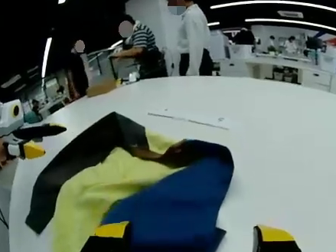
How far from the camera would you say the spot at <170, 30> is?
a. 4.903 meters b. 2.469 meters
b. 2.469 meters
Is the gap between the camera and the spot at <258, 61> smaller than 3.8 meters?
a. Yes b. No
a. Yes
